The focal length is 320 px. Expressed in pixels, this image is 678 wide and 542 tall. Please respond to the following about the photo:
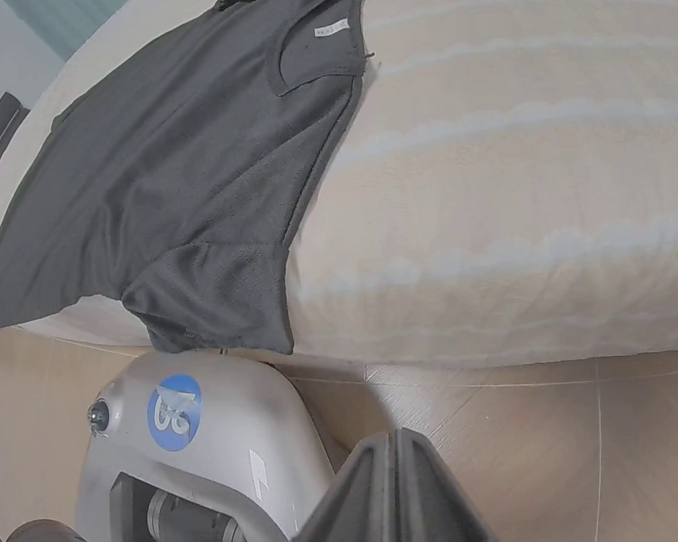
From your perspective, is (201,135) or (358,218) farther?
(201,135)

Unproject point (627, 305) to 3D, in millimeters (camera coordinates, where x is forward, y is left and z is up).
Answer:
(138, -164, -20)

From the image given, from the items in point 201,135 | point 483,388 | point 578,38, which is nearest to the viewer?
point 578,38

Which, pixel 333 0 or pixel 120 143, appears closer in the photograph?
pixel 333 0

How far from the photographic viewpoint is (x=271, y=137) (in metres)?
0.203

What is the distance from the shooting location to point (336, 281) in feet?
0.577

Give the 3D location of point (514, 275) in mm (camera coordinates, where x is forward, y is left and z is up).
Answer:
(142, -86, -2)

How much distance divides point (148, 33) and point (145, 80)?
0.287 meters

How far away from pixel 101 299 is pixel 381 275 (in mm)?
281

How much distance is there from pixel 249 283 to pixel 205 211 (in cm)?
5.4

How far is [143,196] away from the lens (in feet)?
0.780

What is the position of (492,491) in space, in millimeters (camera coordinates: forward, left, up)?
(410, -235, -357)

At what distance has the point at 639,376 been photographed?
0.379 metres

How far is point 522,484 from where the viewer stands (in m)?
0.396

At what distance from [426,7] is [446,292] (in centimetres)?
24.7

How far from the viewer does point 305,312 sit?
7.85 inches

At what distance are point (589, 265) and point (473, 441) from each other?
0.440 meters

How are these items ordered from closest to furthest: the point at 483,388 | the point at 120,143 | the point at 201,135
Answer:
the point at 201,135, the point at 120,143, the point at 483,388

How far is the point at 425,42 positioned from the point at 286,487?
1.365 ft

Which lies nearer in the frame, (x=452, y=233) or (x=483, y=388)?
(x=452, y=233)

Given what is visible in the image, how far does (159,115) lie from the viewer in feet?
0.946

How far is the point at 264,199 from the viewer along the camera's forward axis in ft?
0.591

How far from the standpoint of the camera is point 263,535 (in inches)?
11.30
